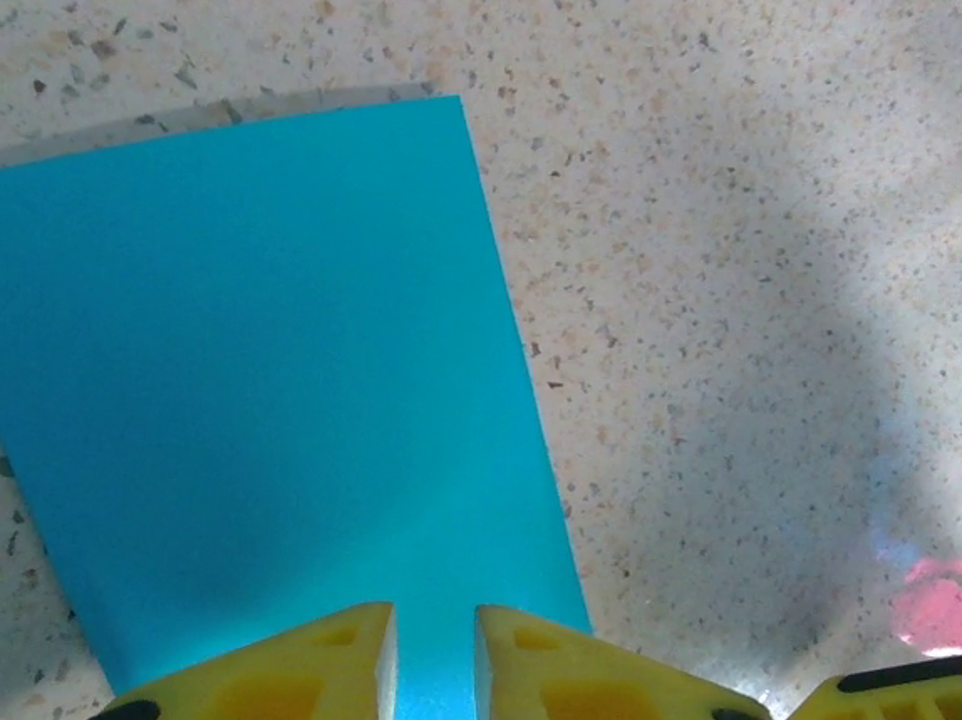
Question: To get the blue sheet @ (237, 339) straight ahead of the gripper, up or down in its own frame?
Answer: Move up.

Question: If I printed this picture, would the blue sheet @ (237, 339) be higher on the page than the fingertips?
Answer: Yes.

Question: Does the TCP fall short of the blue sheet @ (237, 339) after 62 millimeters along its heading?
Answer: no

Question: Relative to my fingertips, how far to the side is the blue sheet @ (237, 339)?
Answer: Maybe 0.035 meters to the left.

